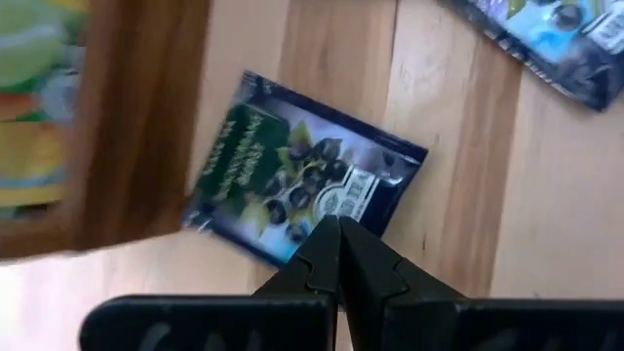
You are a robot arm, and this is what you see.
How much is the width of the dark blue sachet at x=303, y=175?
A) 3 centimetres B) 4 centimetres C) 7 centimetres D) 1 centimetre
C)
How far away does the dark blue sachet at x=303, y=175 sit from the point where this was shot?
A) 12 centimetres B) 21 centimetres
A)
